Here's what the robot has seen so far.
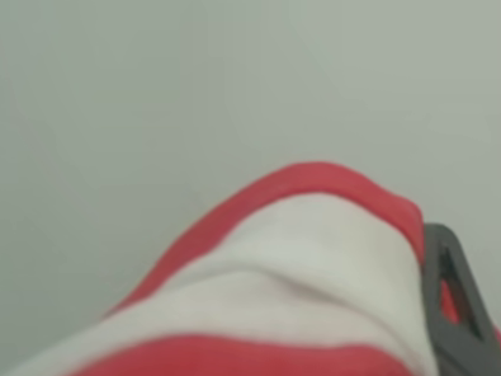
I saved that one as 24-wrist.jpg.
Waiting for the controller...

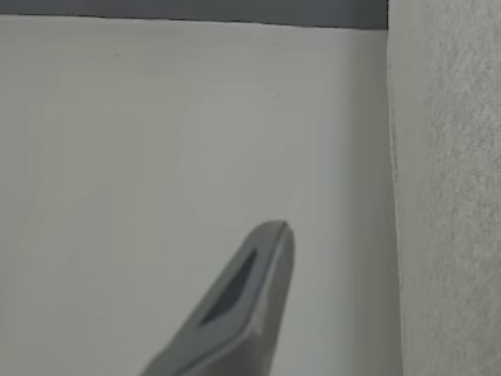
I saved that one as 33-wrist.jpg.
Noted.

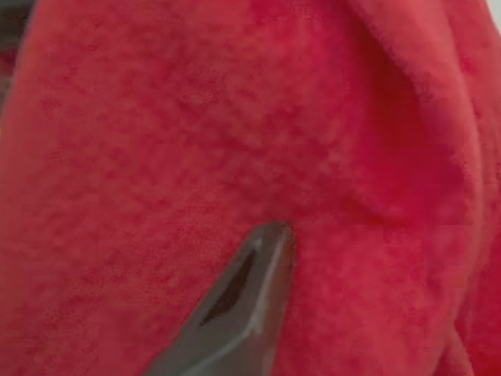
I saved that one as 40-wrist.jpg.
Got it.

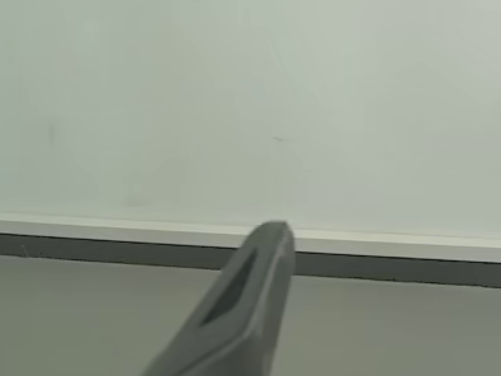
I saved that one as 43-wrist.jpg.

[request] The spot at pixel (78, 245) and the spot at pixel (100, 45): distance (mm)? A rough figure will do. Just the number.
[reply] 301
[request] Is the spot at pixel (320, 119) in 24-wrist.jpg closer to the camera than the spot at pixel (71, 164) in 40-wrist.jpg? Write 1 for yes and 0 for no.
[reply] 0
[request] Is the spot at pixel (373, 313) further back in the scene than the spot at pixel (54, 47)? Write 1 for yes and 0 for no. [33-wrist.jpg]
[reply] 0
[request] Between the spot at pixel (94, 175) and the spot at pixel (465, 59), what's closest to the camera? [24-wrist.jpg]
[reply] spot at pixel (465, 59)
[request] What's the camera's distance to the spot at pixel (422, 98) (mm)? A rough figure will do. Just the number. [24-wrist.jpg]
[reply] 568
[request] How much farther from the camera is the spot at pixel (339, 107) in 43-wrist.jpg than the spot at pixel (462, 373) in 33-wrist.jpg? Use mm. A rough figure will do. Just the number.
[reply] 524
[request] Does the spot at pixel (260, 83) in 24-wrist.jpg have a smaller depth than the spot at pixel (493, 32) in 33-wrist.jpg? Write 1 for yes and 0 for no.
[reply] 0
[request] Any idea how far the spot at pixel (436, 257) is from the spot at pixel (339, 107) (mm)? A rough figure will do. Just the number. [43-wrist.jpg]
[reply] 212
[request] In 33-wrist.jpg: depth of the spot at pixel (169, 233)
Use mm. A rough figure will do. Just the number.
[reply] 435
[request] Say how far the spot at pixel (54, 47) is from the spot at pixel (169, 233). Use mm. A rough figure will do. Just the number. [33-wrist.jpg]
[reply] 205
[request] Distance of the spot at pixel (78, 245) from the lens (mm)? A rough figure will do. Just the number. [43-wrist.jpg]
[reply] 900
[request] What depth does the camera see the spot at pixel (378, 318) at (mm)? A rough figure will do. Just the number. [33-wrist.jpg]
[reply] 386
